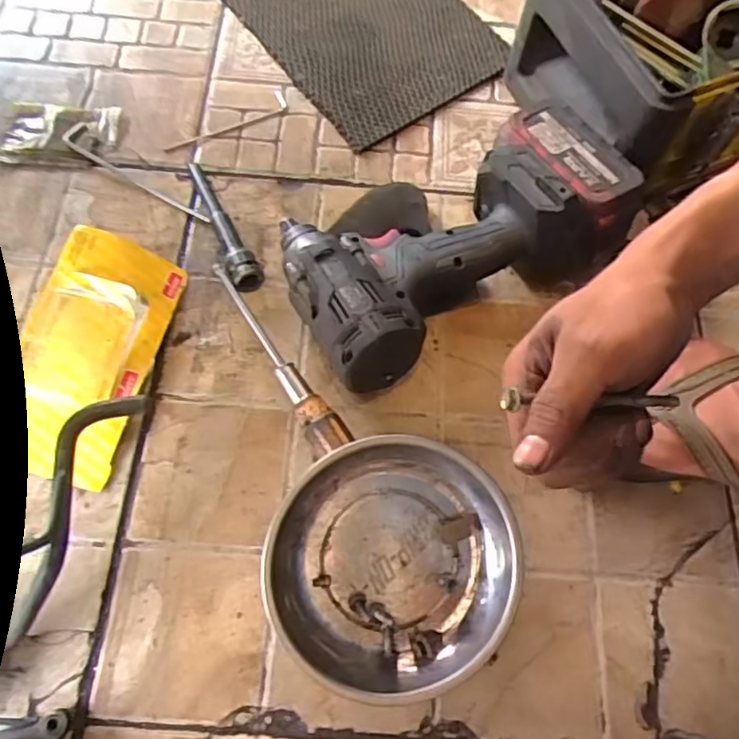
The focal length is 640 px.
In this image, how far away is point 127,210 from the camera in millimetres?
512

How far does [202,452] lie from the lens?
1.413 ft

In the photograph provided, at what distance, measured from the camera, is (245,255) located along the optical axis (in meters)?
0.47

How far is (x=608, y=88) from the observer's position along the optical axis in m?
0.53

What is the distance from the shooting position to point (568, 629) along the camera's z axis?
0.40 metres

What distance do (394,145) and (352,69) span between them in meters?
0.09

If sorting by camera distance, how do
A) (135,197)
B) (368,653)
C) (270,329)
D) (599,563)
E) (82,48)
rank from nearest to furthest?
(368,653)
(599,563)
(270,329)
(135,197)
(82,48)

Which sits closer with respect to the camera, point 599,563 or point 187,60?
point 599,563

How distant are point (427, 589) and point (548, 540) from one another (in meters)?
0.09

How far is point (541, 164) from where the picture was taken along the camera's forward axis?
17.59 inches

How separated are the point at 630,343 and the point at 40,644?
367mm

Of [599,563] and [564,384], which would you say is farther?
[599,563]

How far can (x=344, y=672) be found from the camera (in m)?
0.36

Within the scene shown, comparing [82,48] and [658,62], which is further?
[82,48]

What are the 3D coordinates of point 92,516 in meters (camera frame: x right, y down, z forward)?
(-0.177, 0.094, 0.409)

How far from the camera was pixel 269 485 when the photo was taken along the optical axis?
1.402ft

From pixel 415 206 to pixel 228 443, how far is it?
0.775ft

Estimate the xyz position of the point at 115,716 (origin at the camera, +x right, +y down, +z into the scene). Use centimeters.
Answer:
(-14.5, 19.9, 36.5)

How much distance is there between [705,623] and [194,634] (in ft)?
1.04

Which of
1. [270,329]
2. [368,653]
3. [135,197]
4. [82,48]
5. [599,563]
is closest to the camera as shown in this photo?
[368,653]

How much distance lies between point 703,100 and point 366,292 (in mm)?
263

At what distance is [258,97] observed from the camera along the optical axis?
1.852ft

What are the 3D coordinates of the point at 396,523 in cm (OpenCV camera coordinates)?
(1.6, 9.3, 38.6)
